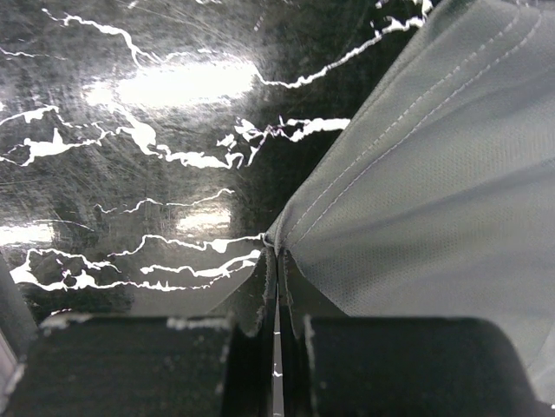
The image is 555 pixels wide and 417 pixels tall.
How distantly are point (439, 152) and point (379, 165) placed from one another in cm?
2.5

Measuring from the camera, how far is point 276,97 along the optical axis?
128 millimetres

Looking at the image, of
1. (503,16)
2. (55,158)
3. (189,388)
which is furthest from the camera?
(55,158)

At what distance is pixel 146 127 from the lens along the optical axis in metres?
0.13

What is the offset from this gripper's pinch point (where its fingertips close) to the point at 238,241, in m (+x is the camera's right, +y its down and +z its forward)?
(-0.018, -0.006, 0.005)

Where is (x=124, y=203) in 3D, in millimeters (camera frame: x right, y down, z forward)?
(-67, -4, 146)

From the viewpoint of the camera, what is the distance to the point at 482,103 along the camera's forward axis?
0.13 m

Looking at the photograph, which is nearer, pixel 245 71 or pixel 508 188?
pixel 245 71

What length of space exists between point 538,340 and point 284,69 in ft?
0.65

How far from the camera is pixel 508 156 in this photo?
14.1cm

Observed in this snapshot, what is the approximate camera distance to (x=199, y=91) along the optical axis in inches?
4.97

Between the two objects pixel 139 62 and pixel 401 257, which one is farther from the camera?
pixel 401 257

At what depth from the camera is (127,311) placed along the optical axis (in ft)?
0.56

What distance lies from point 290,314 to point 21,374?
0.189ft

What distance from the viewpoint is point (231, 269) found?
0.526 feet

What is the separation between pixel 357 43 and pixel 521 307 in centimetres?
16.3

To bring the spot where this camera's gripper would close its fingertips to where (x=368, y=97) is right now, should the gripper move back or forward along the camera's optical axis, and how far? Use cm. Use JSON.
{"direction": "back", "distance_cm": 2.1}

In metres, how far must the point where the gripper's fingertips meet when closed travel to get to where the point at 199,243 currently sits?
0.04

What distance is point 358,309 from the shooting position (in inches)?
6.94

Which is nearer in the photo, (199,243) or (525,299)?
(199,243)

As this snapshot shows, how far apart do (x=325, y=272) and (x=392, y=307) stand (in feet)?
0.14

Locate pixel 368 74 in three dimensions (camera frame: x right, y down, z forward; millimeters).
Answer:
(32, -51, 124)

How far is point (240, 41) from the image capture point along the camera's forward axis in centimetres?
11.9

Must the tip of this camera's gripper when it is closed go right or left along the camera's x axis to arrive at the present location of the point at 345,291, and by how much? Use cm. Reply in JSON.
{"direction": "right", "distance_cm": 3.5}

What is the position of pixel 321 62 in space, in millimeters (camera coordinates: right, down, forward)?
(15, -54, 122)

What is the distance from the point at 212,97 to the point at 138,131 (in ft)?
0.11

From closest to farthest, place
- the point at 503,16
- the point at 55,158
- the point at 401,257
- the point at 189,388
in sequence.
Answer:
the point at 189,388 → the point at 503,16 → the point at 55,158 → the point at 401,257
